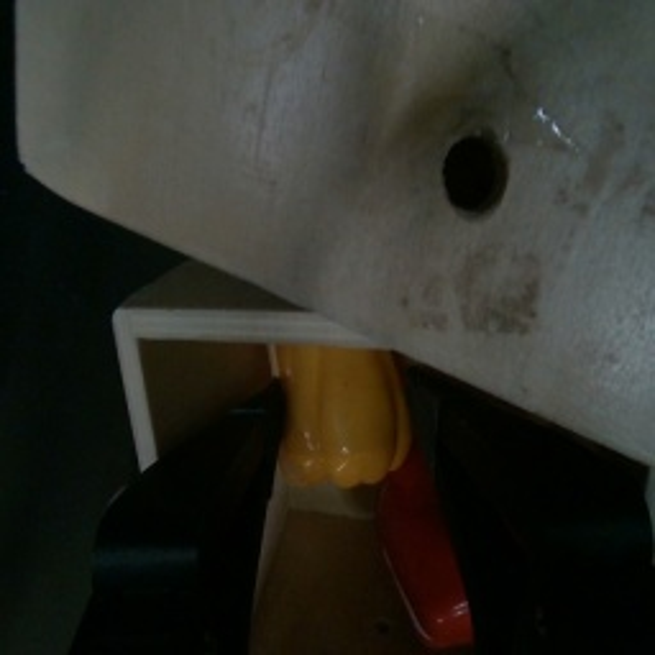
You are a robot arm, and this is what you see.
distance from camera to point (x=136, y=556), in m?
Roughly 0.070 m.

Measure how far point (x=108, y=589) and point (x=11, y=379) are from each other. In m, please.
They're about 0.193 m apart.

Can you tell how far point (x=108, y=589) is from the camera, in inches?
Roughly 2.7 in.

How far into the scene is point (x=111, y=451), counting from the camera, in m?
About 0.206 m from the camera.

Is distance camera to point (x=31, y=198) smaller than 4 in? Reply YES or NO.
NO

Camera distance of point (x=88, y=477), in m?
About 0.213 m.

